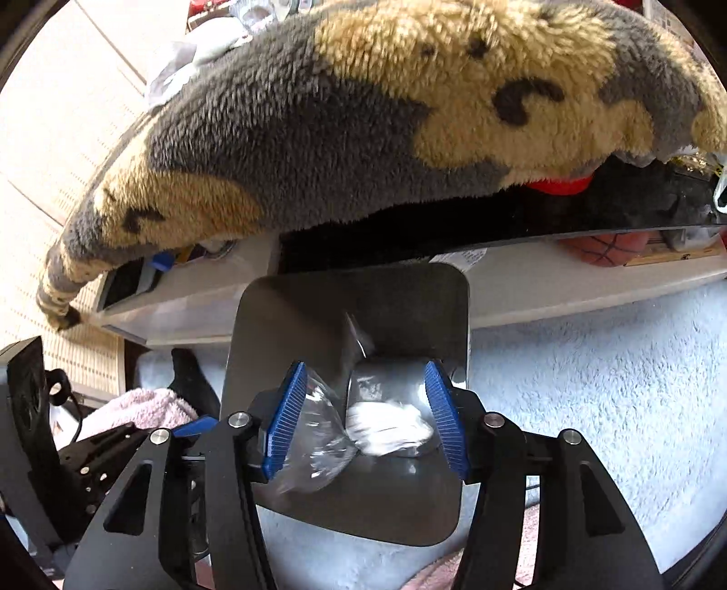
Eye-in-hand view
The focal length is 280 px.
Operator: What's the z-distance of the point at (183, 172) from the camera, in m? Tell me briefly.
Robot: Looks like 0.093 meters.
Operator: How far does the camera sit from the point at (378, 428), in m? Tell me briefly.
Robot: The camera is 0.161 meters from the point at (378, 428).
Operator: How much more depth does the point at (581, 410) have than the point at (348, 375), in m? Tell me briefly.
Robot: About 0.101 meters further away.
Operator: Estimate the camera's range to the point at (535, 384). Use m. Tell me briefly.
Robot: 0.326 meters.
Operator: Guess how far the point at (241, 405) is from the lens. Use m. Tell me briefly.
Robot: The camera is 0.200 meters from the point at (241, 405).
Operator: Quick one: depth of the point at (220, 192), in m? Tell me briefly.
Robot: That's 0.109 meters.
